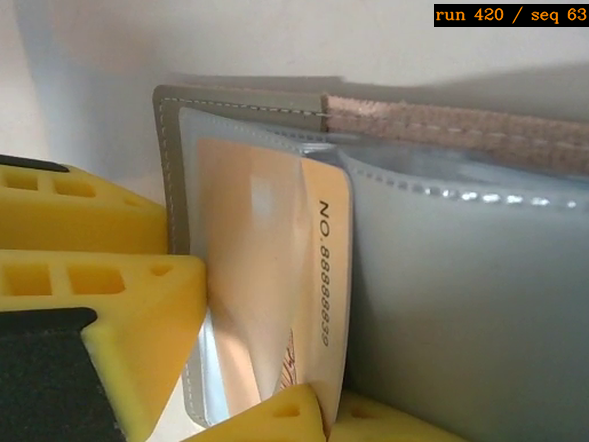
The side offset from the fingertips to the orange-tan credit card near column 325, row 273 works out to 0.1cm to the left.
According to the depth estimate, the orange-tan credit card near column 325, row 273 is 7.7cm from the camera.
